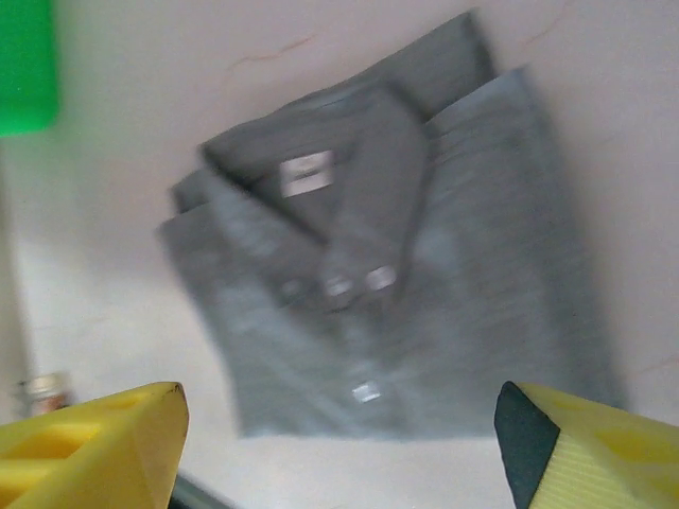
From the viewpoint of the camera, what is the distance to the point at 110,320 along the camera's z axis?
1.516 ft

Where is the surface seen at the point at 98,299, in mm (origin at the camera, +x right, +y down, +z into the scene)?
(-270, 51, 466)

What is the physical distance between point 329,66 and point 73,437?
9.72 inches

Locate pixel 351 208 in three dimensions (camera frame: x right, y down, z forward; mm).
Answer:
(8, -27, 244)

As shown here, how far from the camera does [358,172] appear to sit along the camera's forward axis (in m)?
0.24

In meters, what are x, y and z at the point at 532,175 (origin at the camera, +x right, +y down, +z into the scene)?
(0.091, -0.037, 0.195)

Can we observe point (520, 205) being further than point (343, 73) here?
No

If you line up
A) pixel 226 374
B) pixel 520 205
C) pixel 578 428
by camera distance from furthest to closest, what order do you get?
1. pixel 226 374
2. pixel 520 205
3. pixel 578 428

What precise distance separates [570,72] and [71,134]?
45.5cm

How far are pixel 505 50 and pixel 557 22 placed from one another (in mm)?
25

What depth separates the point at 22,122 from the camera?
39.9 cm

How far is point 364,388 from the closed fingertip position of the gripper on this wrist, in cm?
17.8

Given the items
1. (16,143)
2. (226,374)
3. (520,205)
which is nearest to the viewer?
(520,205)

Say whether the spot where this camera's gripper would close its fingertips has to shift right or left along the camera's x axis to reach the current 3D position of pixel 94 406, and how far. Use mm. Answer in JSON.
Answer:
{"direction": "left", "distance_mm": 47}

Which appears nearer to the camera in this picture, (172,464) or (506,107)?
(172,464)

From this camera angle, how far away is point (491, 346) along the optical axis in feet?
0.70

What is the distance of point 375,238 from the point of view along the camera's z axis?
239 mm

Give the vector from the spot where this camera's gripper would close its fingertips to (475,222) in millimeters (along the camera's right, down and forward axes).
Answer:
(67, -50, 113)

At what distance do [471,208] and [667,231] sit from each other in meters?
0.09

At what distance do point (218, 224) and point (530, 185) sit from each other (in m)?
0.20

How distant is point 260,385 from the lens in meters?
0.34

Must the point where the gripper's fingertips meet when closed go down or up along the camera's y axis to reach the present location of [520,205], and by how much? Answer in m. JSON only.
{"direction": "up", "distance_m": 0.057}

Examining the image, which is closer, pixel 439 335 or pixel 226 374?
pixel 439 335

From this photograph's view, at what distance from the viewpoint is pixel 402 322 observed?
0.783ft

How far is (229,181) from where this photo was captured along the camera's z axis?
277 millimetres

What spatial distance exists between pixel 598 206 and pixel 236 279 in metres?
0.23

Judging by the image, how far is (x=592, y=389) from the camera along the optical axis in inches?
8.12
